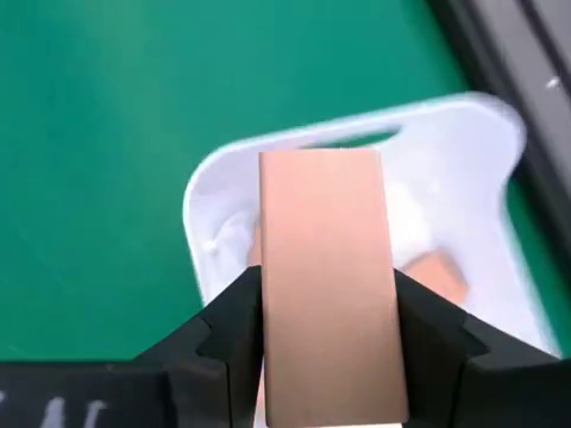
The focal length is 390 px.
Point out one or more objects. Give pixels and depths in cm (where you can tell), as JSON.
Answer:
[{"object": "white tray", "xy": [489, 156]}, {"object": "tan block", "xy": [322, 285], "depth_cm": 8.2}]

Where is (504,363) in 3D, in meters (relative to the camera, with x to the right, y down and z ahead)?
(0.032, 0.022, 0.057)

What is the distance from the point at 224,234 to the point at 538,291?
7.84 inches

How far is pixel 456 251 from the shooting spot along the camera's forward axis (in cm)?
22.2

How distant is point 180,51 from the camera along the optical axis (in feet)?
0.769

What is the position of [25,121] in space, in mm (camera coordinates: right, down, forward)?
(-145, -51, 208)

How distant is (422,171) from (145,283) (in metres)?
0.172

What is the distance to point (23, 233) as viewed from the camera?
19.7cm

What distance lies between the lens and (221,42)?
241 mm

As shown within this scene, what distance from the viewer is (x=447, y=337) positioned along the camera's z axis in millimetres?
65

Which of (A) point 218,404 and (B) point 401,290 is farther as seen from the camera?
(B) point 401,290

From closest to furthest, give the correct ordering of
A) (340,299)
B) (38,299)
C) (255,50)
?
(340,299) → (38,299) → (255,50)

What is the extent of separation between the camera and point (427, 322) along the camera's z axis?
0.071 m

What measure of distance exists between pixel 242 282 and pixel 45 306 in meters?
0.154

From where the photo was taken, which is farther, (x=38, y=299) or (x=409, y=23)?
(x=409, y=23)

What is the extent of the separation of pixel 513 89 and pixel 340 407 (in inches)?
10.56

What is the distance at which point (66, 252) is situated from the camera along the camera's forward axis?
199 mm

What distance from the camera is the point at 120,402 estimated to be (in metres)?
0.035
